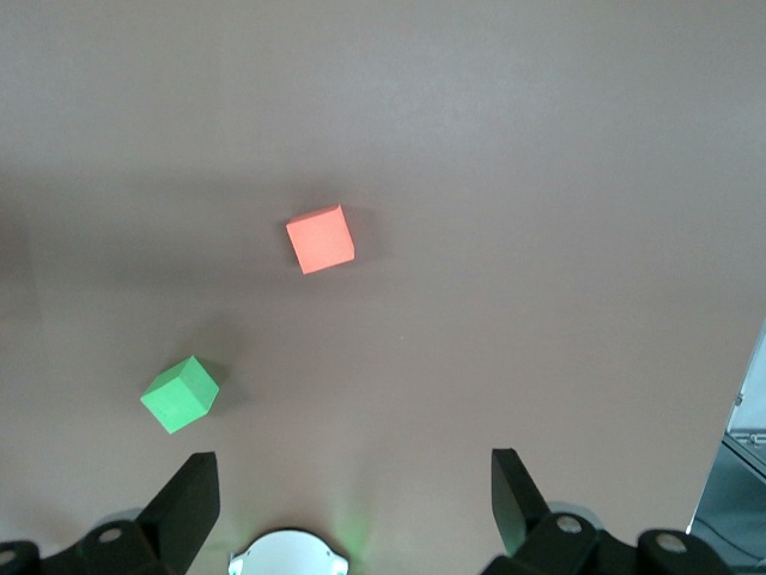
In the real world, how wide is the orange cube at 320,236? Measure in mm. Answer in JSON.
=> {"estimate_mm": 66}
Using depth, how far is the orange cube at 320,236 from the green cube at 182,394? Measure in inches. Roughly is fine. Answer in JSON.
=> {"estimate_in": 11}
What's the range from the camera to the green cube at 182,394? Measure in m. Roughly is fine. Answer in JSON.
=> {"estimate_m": 0.58}
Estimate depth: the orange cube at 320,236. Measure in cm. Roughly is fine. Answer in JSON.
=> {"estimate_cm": 53}
